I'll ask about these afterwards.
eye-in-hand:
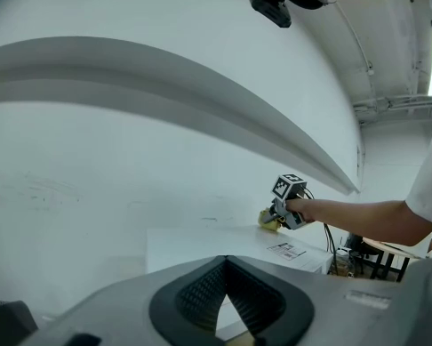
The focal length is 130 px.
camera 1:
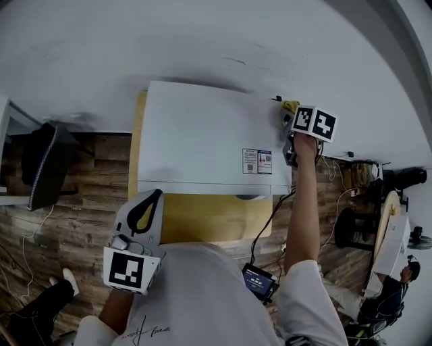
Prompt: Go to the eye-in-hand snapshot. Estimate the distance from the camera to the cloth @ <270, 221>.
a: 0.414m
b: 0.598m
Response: a: 0.414m

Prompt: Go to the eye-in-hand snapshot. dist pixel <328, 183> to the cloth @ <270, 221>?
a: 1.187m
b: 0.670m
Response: a: 1.187m

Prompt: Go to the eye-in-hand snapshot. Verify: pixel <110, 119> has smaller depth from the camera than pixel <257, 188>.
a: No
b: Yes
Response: b: Yes

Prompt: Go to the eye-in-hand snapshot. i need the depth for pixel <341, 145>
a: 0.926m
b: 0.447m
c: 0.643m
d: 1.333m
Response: a: 0.926m

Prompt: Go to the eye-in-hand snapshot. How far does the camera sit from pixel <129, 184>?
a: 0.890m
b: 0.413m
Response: b: 0.413m

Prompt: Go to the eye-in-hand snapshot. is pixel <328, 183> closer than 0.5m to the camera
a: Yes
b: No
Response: b: No

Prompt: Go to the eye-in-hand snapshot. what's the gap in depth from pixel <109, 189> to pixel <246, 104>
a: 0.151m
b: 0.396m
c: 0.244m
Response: a: 0.151m

